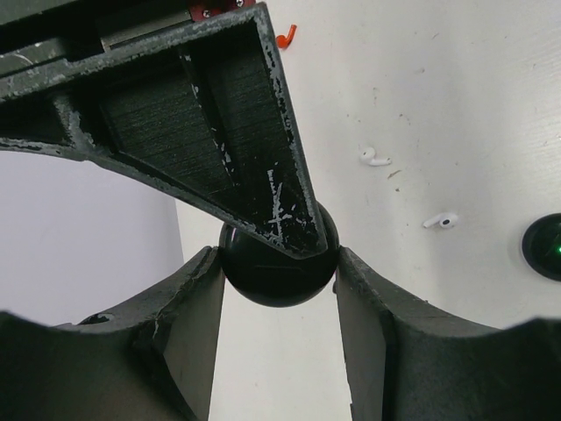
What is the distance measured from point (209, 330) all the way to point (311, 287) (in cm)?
4.3

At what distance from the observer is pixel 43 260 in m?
0.539

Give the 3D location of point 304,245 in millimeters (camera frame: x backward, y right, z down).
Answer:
(-120, 8, 11)

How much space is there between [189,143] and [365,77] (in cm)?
30.4

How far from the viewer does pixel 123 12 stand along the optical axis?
9.4 cm

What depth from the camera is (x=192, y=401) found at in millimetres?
98

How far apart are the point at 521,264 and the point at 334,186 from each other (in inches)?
7.73

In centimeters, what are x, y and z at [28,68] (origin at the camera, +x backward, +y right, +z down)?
(-8.7, -6.5, -3.7)

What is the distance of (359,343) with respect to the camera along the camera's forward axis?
0.339 feet

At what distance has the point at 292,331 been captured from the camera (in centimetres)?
46.6

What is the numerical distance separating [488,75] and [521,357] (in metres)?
0.307

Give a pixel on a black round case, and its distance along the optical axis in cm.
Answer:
(279, 273), 13.5 cm

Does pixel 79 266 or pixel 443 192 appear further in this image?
pixel 79 266

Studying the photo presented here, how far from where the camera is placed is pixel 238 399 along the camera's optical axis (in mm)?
571

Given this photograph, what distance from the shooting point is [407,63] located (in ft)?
1.071

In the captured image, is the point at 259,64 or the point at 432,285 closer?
the point at 259,64

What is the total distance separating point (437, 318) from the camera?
74 mm

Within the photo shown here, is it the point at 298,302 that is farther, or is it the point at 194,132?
the point at 298,302
